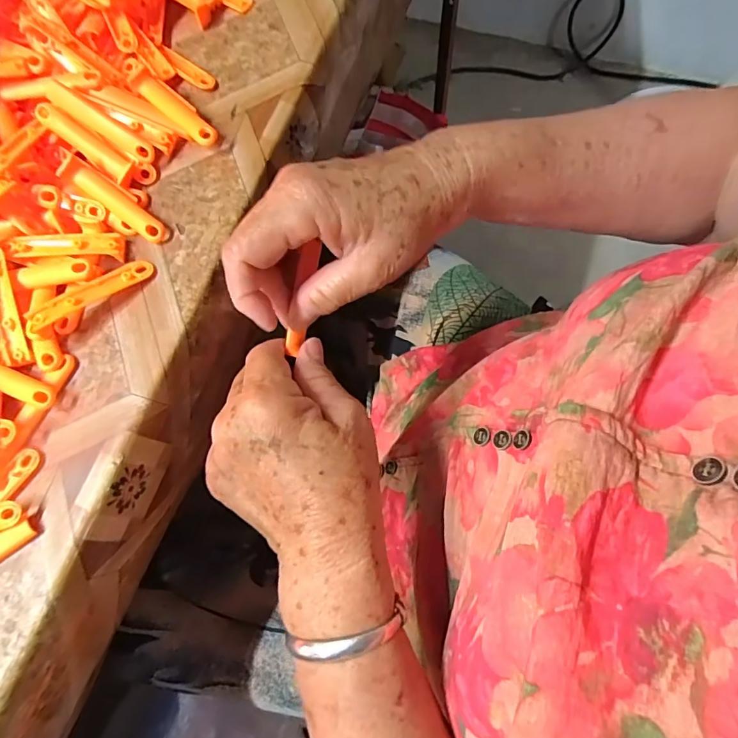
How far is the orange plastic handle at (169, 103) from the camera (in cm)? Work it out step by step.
Opposite edges: (136, 76), (216, 142)
Physical size ≈ 7.3 cm
Size in the image = √((216 - 136)² + (142 - 76)²) = 104 px
Focal length ≈ 460 px
Depth = focal length × physical size / size in the image = 460 × 7.3 / 104 = 32.3 cm
